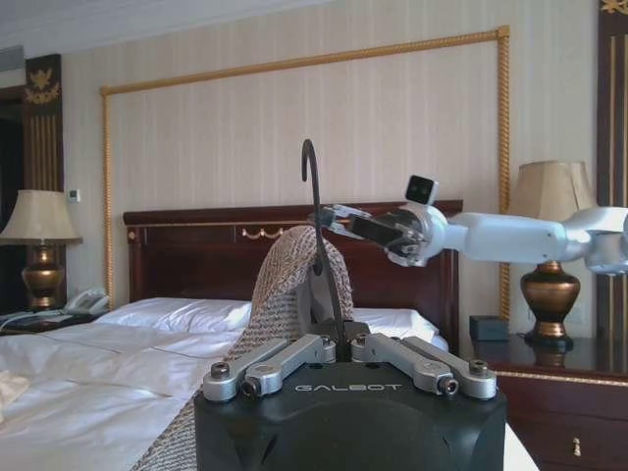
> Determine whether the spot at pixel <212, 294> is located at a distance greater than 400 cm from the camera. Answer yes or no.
no
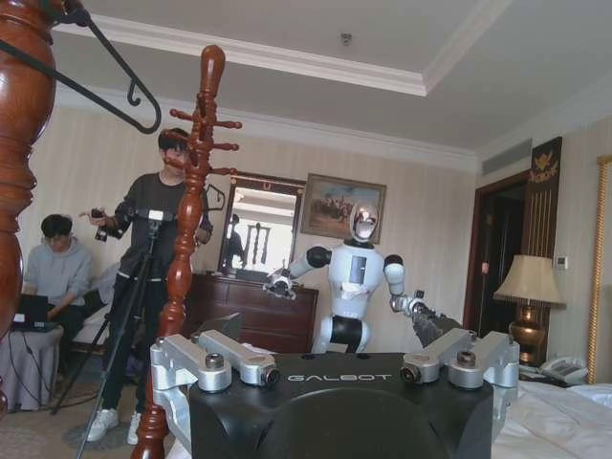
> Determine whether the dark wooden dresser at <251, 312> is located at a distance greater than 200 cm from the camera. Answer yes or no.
yes
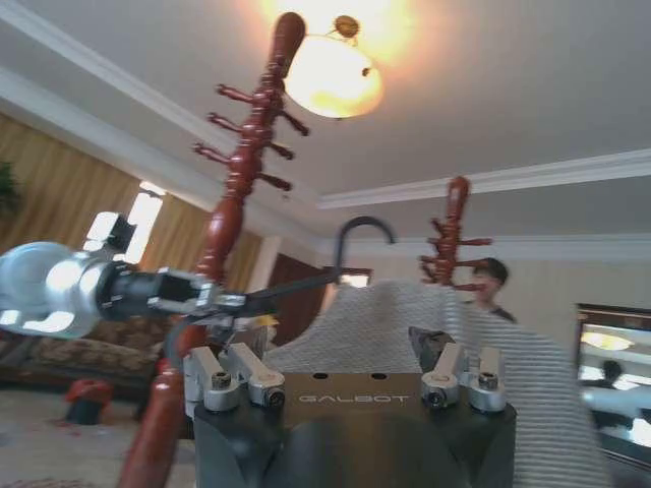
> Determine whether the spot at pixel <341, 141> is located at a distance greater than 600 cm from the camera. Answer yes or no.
no
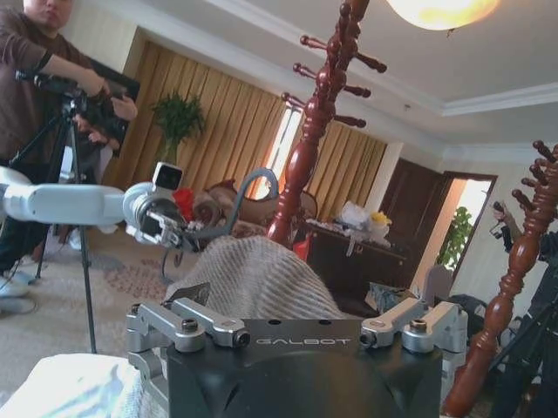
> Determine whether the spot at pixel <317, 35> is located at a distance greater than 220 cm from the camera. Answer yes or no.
yes
